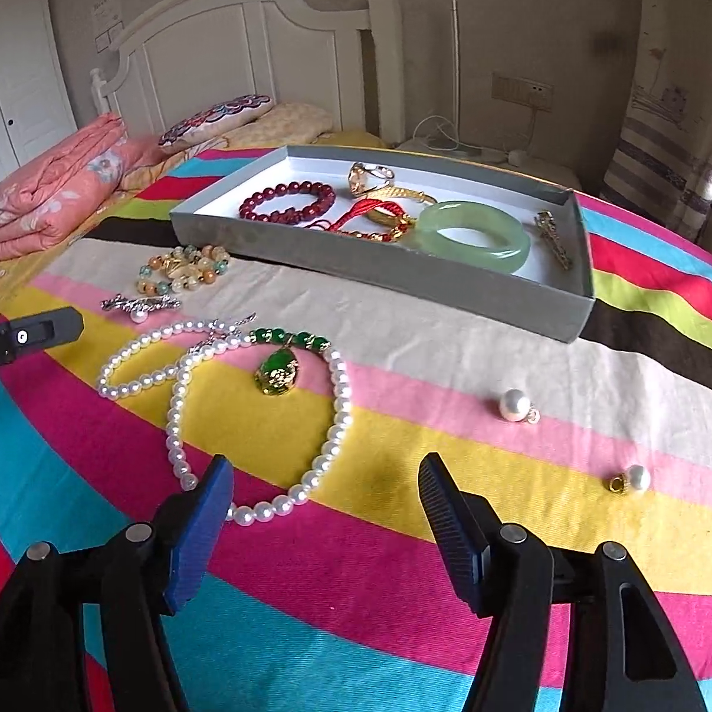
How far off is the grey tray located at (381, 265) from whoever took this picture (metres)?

Roughly 0.189 metres from the viewpoint.

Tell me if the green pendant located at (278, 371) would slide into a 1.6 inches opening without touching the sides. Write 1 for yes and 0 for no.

1

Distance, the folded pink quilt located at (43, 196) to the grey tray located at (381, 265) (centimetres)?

Approximately 106.4 centimetres.

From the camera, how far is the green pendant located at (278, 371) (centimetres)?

Around 16.2 centimetres.

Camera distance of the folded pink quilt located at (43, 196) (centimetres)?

I'd say 70.0 centimetres.

